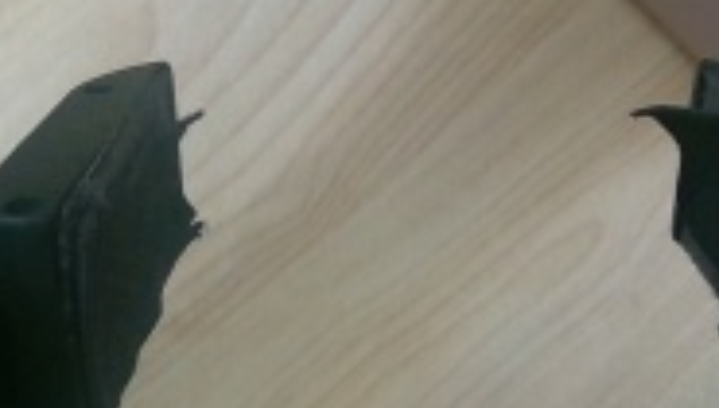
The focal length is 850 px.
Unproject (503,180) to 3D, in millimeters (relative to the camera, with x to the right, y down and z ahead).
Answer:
(40, -7, 232)

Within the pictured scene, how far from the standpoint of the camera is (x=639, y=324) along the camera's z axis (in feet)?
0.74

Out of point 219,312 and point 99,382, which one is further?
point 219,312

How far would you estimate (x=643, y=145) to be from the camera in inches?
9.17

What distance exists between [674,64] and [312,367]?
13.1 centimetres

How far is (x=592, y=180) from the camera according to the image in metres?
0.23

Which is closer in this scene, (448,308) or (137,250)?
(137,250)

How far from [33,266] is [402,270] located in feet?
0.52

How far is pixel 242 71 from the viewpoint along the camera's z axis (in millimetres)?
236

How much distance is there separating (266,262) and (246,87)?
0.05 meters

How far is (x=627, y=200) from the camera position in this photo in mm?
231

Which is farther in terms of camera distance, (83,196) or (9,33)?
(9,33)

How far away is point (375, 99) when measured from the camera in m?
0.23

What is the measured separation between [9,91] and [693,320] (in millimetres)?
198

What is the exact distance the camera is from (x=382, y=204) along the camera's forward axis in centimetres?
23.1

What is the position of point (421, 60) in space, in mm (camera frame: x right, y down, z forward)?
(18, -41, 236)

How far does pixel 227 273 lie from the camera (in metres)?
0.23

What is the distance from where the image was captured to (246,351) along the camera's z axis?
226 millimetres

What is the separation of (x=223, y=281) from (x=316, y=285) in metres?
0.03

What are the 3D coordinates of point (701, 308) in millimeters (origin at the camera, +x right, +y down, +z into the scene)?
(92, 28, 227)
